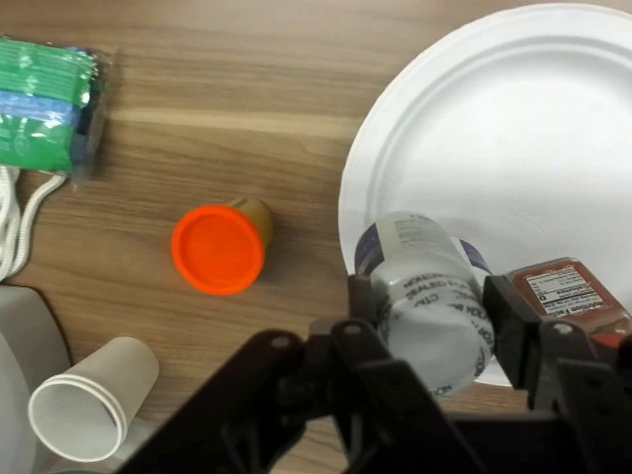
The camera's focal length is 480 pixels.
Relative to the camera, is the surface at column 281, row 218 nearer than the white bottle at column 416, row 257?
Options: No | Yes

No

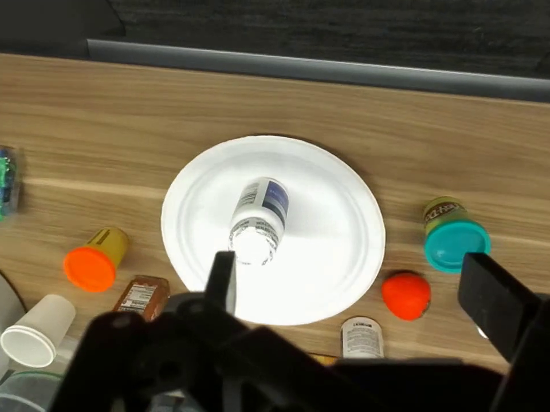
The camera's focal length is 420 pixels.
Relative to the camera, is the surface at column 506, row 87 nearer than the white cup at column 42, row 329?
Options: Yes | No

No

